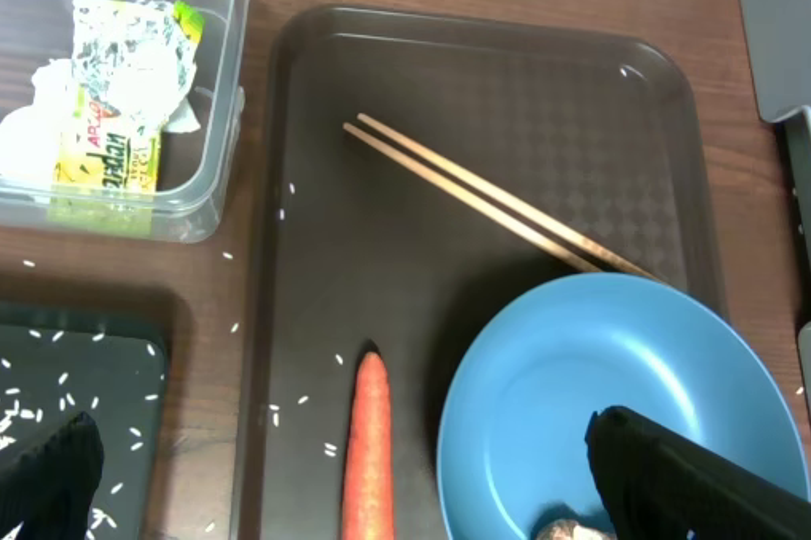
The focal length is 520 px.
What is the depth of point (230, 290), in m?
0.310
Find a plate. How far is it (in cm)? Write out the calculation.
Position in the image: (603, 341)
Edges: (442, 425), (768, 376)
Span in pixels = √((768 - 442)² + (425 - 376)²) = 330 px
Actual span ≈ 18.4 cm
Distance from the camera = focal length · actual span / span in pixels = 520 · 18.4 / 330 = 29.0 cm
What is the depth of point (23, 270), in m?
0.300
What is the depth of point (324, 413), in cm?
29.6
